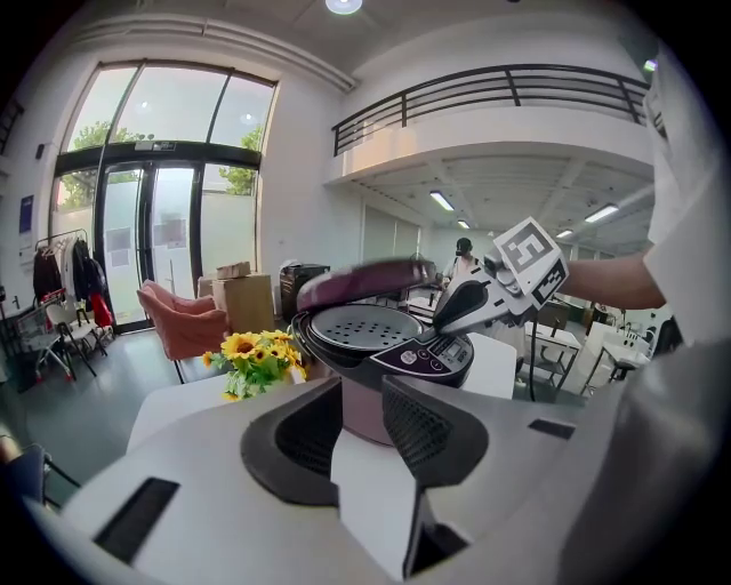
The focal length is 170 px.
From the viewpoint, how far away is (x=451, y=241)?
5281 millimetres

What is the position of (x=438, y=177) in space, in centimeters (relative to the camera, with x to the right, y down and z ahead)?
(146.3, -216.9, 273.2)

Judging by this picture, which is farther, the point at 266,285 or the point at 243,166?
the point at 243,166

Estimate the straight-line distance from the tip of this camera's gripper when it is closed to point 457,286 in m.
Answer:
0.207

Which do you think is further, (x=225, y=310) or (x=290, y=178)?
(x=290, y=178)

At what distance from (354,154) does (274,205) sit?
5.061 ft

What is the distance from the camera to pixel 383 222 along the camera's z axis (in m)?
4.678

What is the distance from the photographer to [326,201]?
3.163m

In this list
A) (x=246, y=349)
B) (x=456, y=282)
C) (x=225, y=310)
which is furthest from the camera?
(x=225, y=310)

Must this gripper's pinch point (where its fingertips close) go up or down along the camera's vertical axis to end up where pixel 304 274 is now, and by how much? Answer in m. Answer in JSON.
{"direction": "up", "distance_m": 0.296}

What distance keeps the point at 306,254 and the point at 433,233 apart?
4.569 m

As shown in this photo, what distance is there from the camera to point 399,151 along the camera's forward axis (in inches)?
74.17

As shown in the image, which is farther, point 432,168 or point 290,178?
point 290,178

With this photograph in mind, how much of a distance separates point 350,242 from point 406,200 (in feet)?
7.277

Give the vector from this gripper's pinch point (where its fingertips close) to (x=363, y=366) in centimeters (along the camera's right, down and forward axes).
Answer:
(-0.3, 3.6, 9.1)

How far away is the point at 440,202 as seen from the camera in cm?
328.9

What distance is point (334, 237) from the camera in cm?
353.3

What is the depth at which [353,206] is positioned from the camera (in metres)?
3.703

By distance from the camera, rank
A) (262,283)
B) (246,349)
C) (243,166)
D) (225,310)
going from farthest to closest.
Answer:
(243,166)
(262,283)
(225,310)
(246,349)

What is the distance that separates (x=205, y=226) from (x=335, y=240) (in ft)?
7.914

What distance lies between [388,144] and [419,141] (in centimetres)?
47.4

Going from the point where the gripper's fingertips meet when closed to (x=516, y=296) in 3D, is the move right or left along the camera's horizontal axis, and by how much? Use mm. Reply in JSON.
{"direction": "right", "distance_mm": 195}

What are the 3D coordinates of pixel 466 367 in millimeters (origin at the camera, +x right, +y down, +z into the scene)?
(144, 101, 202)

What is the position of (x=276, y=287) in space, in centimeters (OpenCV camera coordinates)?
(-138.4, -9.3, 271.8)

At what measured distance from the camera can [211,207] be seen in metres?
2.001

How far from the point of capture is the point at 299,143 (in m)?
2.427

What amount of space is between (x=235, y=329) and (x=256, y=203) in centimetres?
211.2
